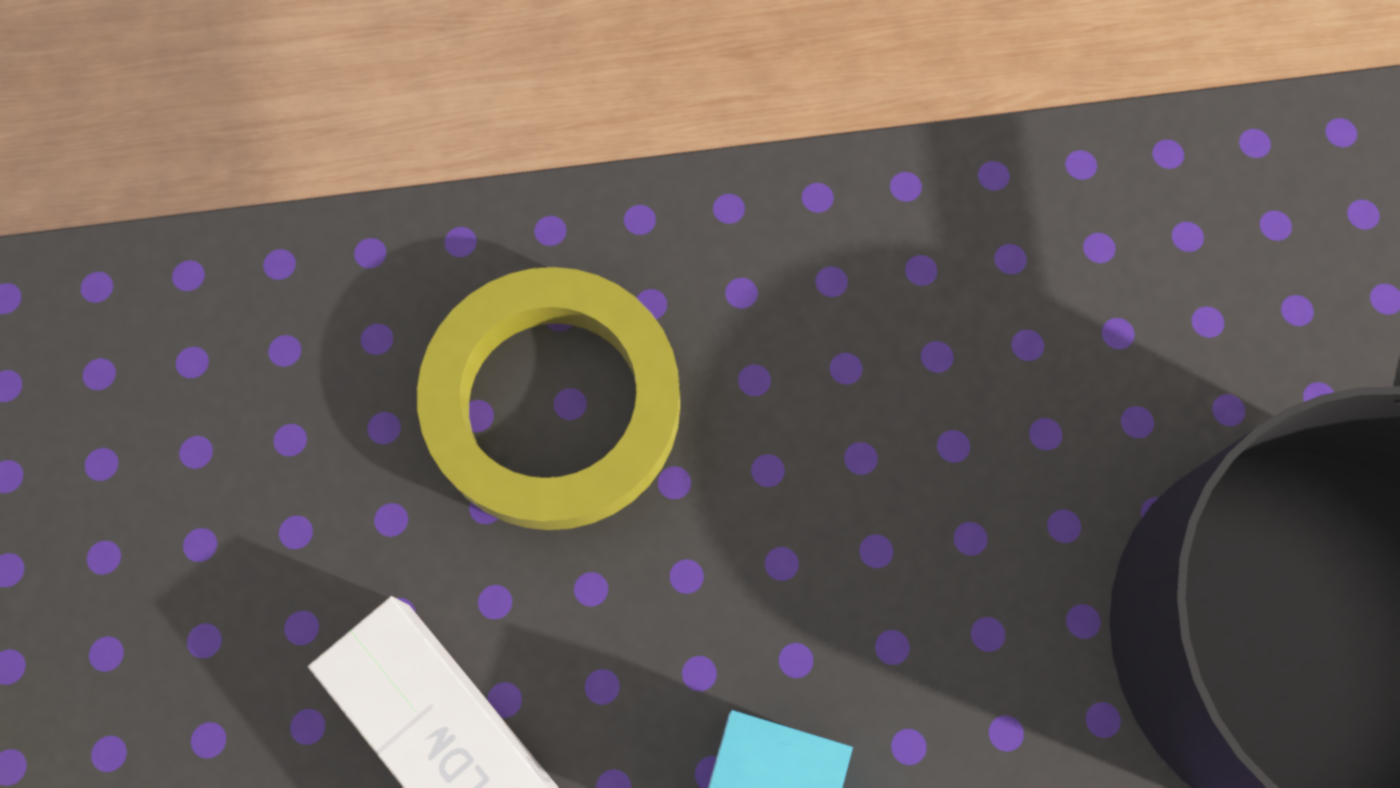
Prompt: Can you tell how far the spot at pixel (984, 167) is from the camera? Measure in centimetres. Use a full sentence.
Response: Relative to the camera, the spot at pixel (984, 167) sits at a depth of 65.0cm.

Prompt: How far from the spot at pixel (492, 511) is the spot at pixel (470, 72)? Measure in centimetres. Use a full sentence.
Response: The straight-line distance between the spot at pixel (470, 72) and the spot at pixel (492, 511) is 112.4cm.

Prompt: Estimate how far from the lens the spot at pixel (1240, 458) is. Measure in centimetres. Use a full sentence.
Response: Relative to the camera, the spot at pixel (1240, 458) sits at a depth of 61.1cm.

